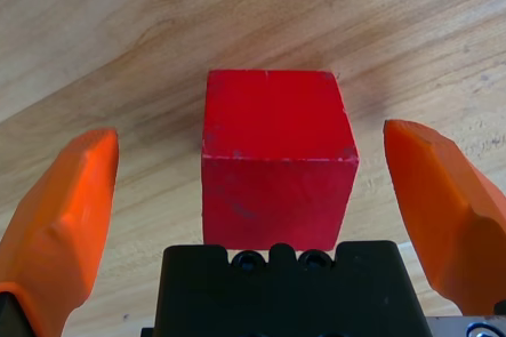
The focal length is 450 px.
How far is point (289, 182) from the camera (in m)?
0.111
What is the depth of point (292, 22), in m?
0.133
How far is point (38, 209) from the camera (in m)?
0.098
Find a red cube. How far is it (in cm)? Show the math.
Position in the image: (279, 159)
Edge pixels: (201, 159), (358, 159)
Size in the image = 358 - 201 = 157 px
Physical size ~ 3.8 cm
Depth = focal length * physical size / size in the image = 450 * 3.8 / 157 = 10.9 cm
